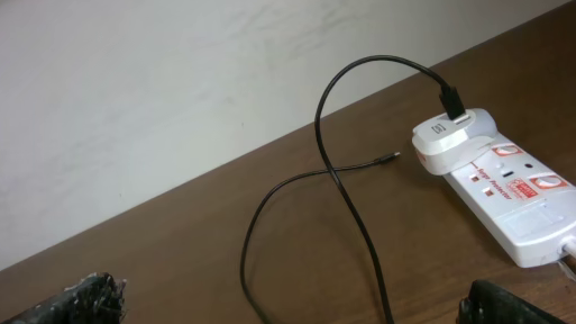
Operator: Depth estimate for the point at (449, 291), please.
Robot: 0.263 m
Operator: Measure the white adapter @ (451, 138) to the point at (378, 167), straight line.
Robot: 0.122 m
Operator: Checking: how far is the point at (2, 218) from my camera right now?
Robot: 0.668 m
